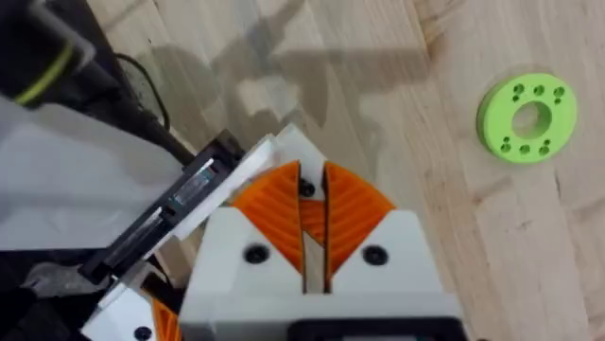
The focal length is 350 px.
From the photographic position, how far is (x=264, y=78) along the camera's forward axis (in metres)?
0.343

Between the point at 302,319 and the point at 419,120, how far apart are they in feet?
0.972

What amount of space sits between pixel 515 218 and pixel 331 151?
217mm

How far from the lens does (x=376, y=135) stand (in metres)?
0.357

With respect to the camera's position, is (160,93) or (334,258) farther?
(160,93)

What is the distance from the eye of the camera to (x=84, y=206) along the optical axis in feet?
0.497

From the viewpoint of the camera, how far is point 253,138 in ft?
1.179

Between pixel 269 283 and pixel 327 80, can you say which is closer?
pixel 269 283

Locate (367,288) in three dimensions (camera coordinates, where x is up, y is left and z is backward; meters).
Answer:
(-0.037, -0.018, -0.104)

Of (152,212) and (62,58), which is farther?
(152,212)

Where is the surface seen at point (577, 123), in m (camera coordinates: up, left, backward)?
(0.043, -0.275, -0.351)

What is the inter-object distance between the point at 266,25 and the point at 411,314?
30.1cm

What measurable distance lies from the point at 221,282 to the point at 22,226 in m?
0.097

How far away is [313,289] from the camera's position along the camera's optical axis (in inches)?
15.99

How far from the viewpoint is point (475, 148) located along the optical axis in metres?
0.359

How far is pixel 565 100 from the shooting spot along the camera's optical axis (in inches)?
12.82

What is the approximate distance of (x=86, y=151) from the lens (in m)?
0.147
